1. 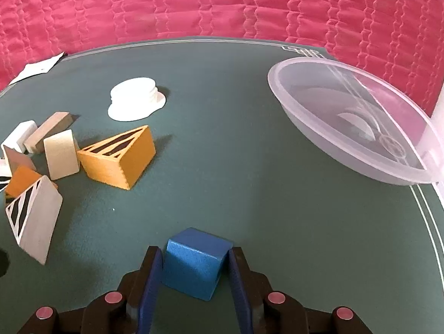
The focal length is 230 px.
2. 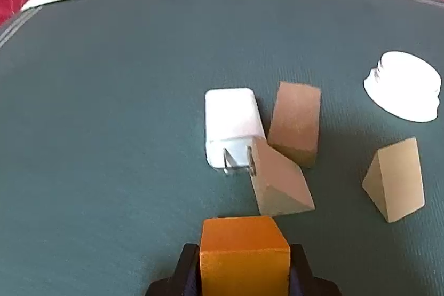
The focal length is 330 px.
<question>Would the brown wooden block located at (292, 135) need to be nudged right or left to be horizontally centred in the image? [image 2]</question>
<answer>Left</answer>
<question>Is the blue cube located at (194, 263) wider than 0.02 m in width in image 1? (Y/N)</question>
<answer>Y</answer>
